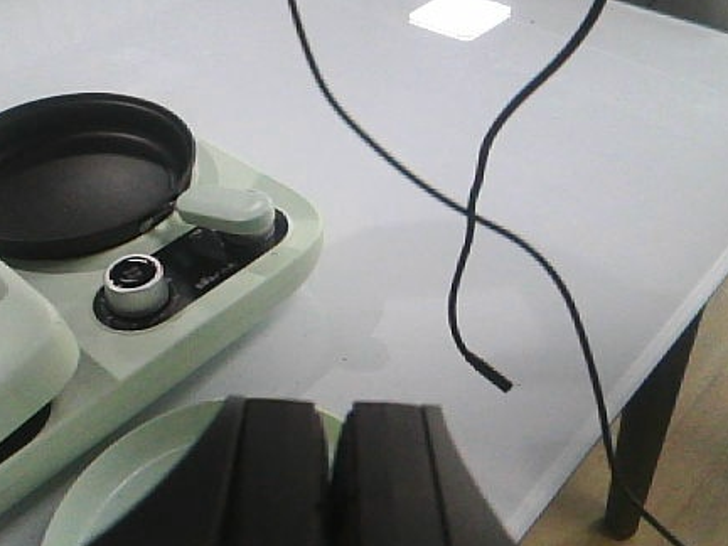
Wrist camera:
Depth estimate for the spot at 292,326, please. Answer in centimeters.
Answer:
It's 53.5 centimeters away.
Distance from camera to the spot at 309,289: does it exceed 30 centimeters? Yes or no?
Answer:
Yes.
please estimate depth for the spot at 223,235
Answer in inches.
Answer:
I'd say 20.0 inches.
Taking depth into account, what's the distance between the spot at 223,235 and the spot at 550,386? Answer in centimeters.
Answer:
21.9 centimeters
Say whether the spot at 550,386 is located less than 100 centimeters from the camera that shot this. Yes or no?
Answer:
Yes.
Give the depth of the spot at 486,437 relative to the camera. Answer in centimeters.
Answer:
Approximately 47.2 centimeters.
